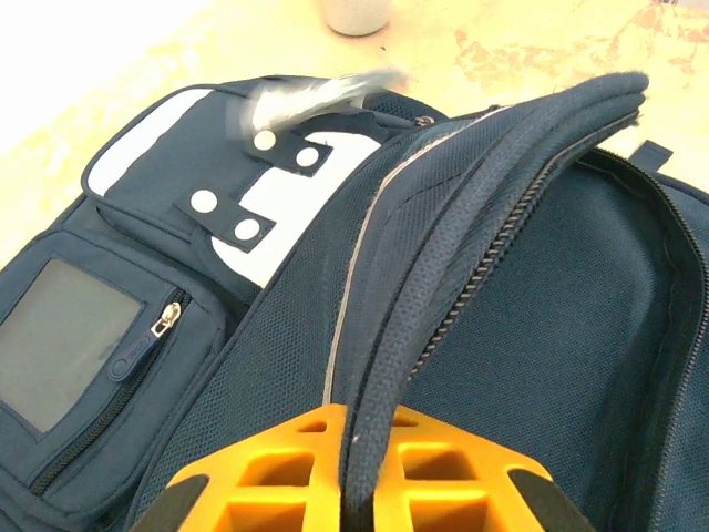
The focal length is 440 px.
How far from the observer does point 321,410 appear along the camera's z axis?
0.085 meters

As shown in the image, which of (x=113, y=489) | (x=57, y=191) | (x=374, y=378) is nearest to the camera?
(x=374, y=378)

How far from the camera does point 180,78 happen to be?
0.465 metres

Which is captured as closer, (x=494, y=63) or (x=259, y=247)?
(x=259, y=247)

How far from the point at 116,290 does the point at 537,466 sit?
9.67 inches

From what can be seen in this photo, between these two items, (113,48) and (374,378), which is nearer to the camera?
(374,378)

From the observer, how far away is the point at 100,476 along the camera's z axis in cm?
21.0

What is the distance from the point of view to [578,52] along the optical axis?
45.0 cm

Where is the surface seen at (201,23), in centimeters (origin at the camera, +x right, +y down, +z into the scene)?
(-18.0, -29.1, 51.8)

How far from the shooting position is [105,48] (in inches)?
18.97

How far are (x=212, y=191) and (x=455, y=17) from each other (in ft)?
1.277

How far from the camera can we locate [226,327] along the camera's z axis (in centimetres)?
23.7

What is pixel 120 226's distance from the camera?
26.2 cm

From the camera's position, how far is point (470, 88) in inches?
16.95

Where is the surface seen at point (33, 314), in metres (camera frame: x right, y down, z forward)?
(-0.181, 0.028, 0.246)

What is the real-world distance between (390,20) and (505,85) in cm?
16.6

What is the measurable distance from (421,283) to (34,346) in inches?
10.03

